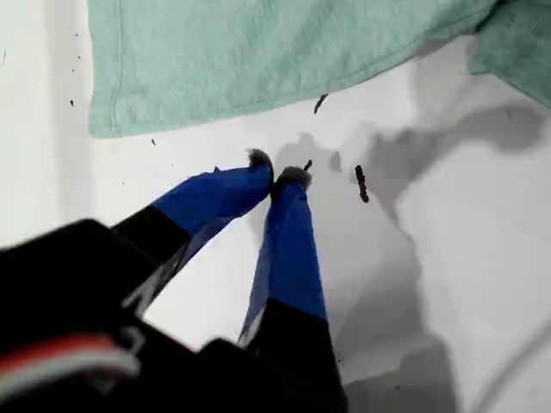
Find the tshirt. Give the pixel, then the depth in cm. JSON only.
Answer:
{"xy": [259, 52], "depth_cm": 19.1}

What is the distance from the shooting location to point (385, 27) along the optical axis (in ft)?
0.54

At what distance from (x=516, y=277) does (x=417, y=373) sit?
0.197 ft

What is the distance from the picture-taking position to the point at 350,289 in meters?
0.19

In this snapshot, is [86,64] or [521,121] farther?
[86,64]

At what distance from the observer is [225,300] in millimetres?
227

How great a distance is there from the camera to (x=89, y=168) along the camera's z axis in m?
0.26

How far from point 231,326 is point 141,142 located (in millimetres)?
113

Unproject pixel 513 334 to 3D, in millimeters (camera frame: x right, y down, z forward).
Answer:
(91, 48, 161)

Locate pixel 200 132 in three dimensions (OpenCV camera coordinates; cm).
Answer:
(-3.7, -3.8, 21.7)

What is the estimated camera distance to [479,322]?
0.17 meters

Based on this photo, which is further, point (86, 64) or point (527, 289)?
point (86, 64)

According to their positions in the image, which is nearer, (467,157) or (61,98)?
(467,157)

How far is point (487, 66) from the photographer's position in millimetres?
148

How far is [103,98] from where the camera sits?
0.24 meters

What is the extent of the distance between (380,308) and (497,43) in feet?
0.37

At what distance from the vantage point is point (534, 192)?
15.1 cm
